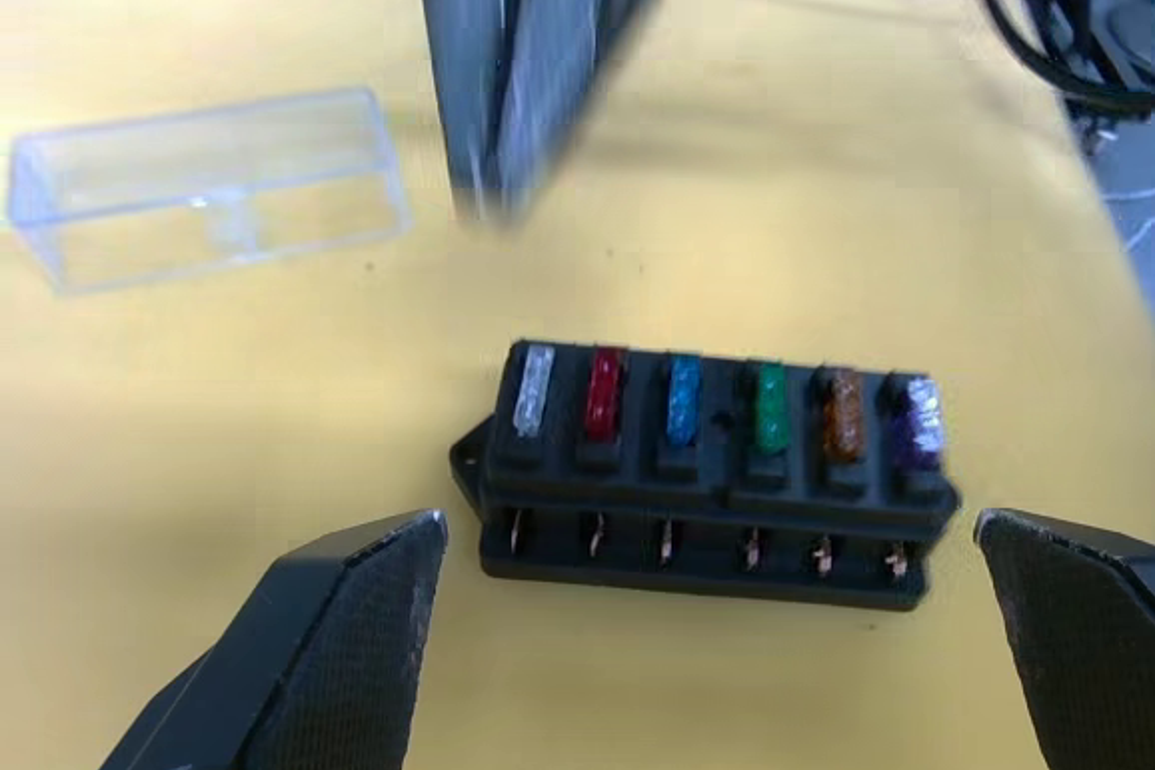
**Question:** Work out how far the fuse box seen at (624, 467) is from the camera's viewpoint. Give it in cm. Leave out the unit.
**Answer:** 15.0

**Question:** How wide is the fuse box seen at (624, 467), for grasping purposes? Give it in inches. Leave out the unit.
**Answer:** 1.9

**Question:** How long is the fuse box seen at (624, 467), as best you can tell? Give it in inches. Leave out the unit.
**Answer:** 4.1

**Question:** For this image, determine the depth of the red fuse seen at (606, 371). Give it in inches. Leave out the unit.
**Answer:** 6.2

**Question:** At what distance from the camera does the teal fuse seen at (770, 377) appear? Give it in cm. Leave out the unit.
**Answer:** 15.6

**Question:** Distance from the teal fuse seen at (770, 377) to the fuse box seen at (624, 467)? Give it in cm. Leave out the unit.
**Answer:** 3.4

